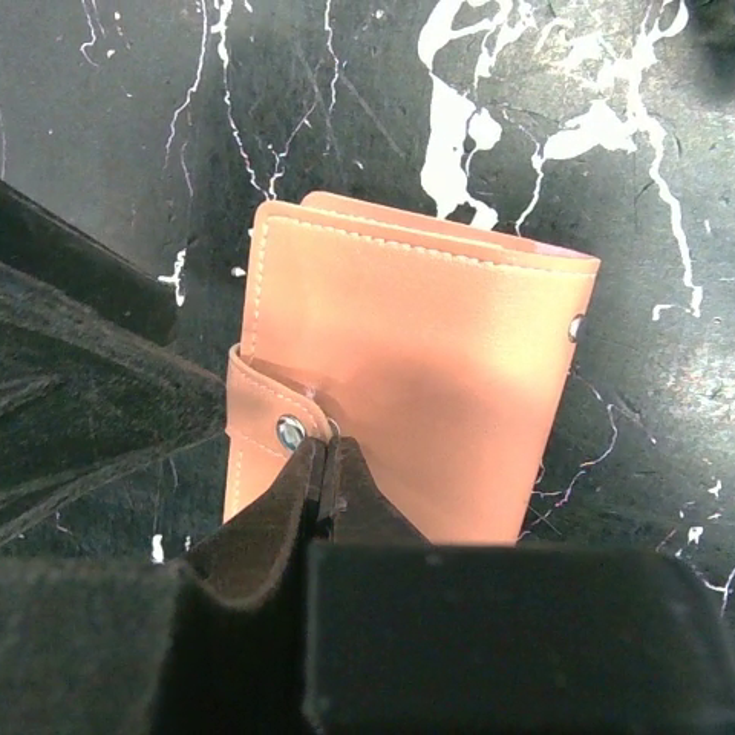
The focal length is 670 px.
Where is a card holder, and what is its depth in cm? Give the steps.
Position in the image: (411, 310)
Edges: (232, 348), (556, 407)
Span in the image = √((556 - 232)² + (407 - 348)²) = 329 px
Real span ≈ 8.0 cm
Distance = focal length · real span / span in the image = 670 · 8.0 / 329 = 16.3 cm
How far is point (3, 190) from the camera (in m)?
0.121
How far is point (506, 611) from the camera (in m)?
0.032
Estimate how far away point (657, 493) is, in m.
0.166
